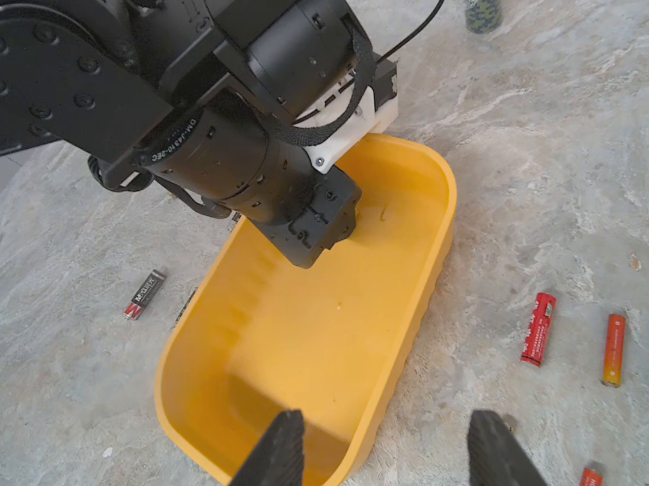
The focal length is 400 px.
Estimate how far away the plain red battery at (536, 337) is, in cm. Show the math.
Actual size ~ 4.7 cm
Edges: (530, 362), (548, 294)
Size in pixels = sqrt((548 - 530)**2 + (362 - 294)**2) = 70 px
Depth = focal length * actual size / size in pixels = 400 * 4.7 / 70 = 26.9 cm
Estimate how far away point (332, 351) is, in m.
0.330
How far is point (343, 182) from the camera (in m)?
0.296
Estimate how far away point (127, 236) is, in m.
0.478
